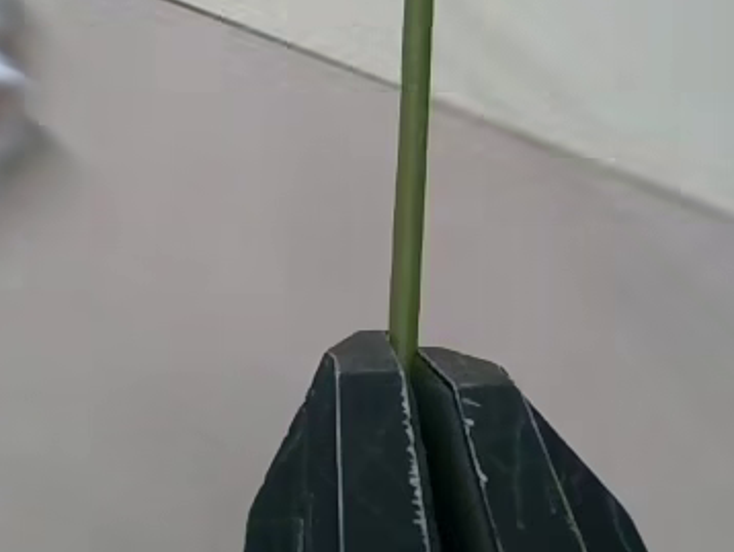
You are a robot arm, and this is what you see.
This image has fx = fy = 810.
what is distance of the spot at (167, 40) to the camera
about 266 millimetres
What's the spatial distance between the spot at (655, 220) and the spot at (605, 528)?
about 238 millimetres
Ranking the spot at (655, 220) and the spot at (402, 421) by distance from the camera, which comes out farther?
the spot at (655, 220)
